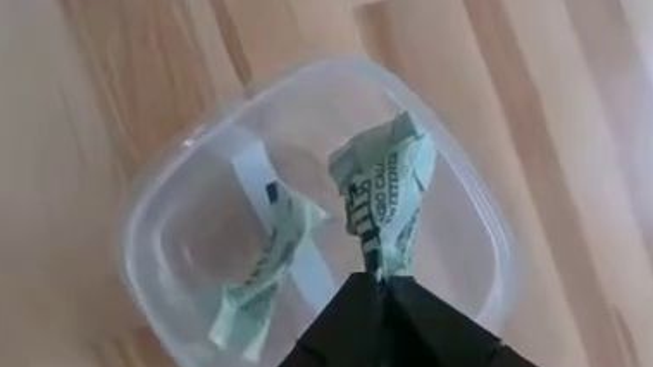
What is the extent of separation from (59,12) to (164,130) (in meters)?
0.047

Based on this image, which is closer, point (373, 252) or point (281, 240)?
point (373, 252)

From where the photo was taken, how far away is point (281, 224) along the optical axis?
0.178 meters

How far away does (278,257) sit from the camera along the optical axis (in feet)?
0.565

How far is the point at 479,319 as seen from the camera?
0.202m

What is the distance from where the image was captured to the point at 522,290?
0.208m

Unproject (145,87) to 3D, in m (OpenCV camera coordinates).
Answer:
(-0.057, -0.030, 0.176)

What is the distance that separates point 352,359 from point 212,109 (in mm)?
127

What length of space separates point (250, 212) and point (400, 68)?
0.075 m

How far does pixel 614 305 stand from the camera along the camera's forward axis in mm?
219

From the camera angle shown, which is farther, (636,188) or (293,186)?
(636,188)

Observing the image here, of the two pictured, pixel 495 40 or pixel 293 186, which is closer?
pixel 293 186

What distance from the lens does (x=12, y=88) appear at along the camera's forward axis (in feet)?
0.545

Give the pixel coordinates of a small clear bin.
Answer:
(188, 233)

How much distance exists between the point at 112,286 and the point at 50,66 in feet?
0.227

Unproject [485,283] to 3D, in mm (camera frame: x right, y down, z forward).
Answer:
(58, 37, 204)

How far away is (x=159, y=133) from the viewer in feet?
0.579

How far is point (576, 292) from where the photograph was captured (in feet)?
0.705
